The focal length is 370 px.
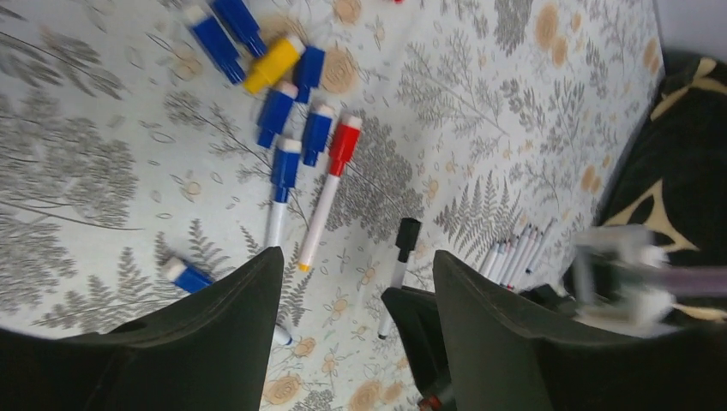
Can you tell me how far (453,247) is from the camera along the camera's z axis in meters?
0.381

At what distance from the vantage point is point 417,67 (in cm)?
27.9

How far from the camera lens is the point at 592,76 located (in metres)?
0.451

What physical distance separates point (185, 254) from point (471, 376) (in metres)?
0.181

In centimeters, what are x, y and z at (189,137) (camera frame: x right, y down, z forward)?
(-9.5, -3.9, 19.9)

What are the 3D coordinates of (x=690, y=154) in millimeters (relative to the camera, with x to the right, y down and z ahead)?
(467, -79, 523)

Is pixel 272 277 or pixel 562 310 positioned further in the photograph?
pixel 562 310

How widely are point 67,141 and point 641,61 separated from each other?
0.669 meters

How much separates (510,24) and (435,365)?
0.296m

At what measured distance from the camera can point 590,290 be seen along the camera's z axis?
0.569ft

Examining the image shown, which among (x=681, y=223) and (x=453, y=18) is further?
(x=681, y=223)

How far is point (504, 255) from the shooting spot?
17.20 inches

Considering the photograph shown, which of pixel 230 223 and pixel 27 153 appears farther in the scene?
pixel 230 223

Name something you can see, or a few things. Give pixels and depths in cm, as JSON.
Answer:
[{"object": "red-capped white pen", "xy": [325, 201], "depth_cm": 25.7}]

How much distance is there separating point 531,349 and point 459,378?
5.2cm

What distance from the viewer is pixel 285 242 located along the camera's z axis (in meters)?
0.257

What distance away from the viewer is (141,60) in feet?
0.576

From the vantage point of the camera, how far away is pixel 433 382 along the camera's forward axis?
235 millimetres
